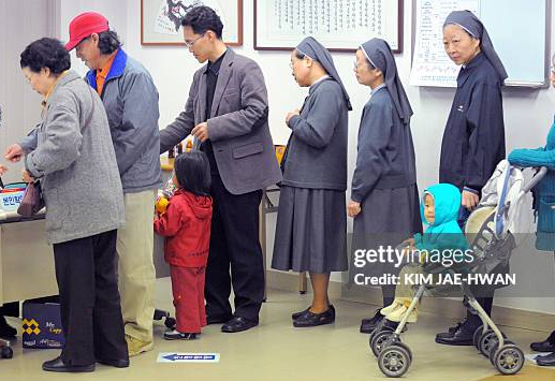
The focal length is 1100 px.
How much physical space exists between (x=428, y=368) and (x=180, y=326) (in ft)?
4.26

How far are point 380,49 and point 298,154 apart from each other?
701 millimetres

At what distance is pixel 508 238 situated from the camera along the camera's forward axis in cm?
498

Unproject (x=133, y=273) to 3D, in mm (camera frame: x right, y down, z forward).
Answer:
(-689, 396, 5292)

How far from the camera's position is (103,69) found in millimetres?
5210

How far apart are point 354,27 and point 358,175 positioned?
47.7 inches

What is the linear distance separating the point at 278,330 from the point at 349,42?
1.83 metres

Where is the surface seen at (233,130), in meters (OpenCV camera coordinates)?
(-0.23, -0.31, 5.67)

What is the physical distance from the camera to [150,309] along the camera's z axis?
5.42 metres

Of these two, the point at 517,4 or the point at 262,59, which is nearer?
the point at 517,4

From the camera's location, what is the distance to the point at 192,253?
557 centimetres

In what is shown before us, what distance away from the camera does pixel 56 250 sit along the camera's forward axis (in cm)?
489

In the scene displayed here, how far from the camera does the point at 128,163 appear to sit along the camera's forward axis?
5179 millimetres

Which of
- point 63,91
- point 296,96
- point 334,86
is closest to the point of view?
point 63,91

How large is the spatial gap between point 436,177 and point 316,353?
4.71 ft

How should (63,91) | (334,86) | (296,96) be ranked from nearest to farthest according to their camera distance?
(63,91), (334,86), (296,96)

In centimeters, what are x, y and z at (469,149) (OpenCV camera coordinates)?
(96, -20, 548)

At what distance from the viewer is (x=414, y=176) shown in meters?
5.87

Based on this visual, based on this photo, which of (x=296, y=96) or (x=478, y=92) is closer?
(x=478, y=92)

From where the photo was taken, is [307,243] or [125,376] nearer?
[125,376]

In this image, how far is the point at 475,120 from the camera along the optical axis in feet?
17.8

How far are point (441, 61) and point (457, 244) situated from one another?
149 centimetres

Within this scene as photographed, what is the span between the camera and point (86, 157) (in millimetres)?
4816
